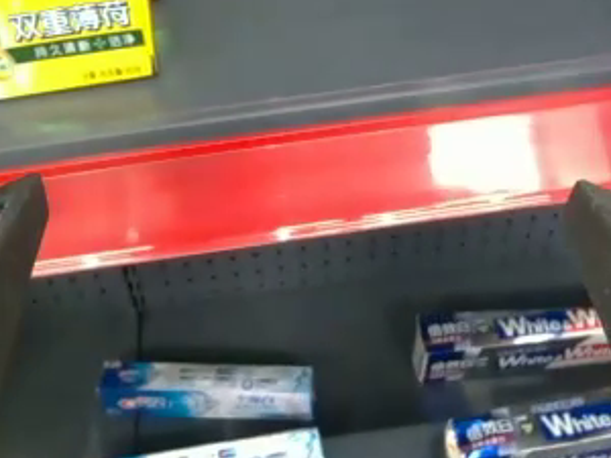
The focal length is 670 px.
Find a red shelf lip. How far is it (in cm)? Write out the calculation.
Position in the image: (445, 161)
Endpoints: (406, 114), (421, 220)
Apparent size = sqrt((421 - 406)^2 + (220 - 114)^2) = 107 px
Actual size ≈ 4.2 cm
Distance from the camera = focal length * actual size / apparent size = 670 * 4.2 / 107 = 26.3 cm
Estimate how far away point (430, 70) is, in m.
0.252
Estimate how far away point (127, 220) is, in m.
0.259
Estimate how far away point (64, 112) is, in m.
0.271
